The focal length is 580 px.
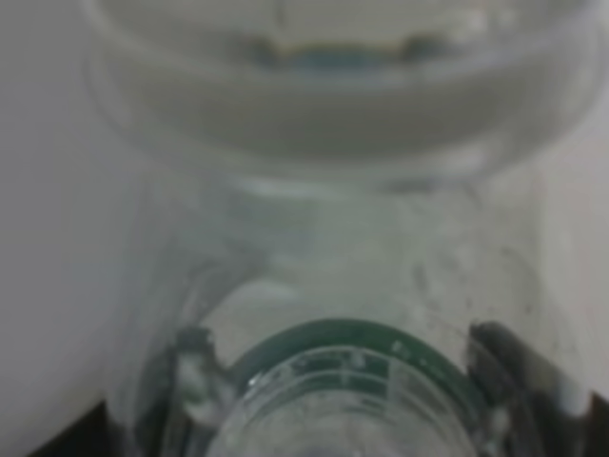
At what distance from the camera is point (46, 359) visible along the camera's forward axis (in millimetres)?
327

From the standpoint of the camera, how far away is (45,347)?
32.7 cm

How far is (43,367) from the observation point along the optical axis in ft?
1.072

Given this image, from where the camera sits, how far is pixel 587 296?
0.306 m

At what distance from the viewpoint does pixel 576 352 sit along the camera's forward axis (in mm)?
287

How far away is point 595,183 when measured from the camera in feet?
1.124

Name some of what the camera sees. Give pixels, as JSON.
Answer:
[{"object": "bottle", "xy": [352, 352]}]
